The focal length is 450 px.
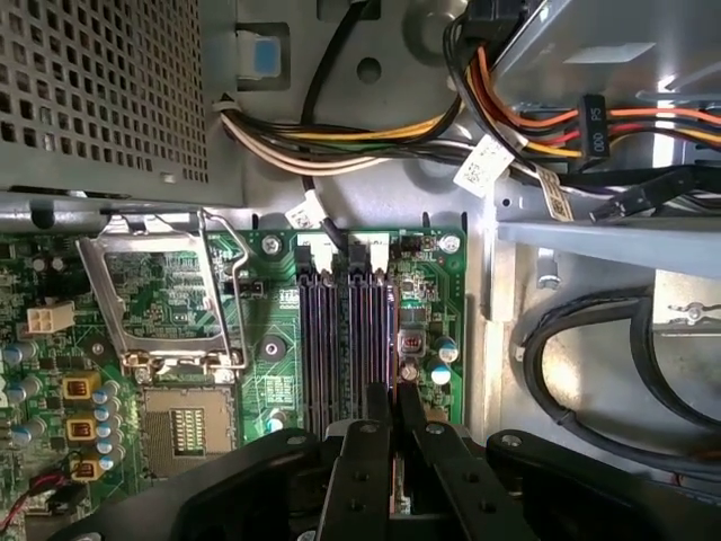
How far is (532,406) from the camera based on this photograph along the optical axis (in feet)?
0.665

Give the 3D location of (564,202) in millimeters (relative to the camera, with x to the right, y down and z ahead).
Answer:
(67, -24, 147)

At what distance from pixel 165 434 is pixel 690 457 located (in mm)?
224

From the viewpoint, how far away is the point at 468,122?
18.1 centimetres

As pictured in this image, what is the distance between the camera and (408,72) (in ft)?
0.590

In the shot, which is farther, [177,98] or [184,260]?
[184,260]

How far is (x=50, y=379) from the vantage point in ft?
0.621

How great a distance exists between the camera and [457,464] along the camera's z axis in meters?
0.095

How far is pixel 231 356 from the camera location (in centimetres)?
18.0

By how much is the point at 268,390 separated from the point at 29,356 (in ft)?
0.333

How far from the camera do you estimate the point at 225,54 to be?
0.167 meters

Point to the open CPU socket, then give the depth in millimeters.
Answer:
[170,327], 185 millimeters

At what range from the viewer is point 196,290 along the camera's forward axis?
183 millimetres

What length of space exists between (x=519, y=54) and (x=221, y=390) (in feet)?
0.535

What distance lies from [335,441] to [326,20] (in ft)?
0.518

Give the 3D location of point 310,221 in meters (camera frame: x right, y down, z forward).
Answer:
(-0.021, -0.022, 0.184)

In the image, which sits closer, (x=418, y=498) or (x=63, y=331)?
(x=418, y=498)

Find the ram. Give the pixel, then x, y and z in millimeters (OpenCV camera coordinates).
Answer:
(393,339), at (13, 26, 179)

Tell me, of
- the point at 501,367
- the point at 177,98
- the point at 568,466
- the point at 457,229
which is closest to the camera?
the point at 568,466
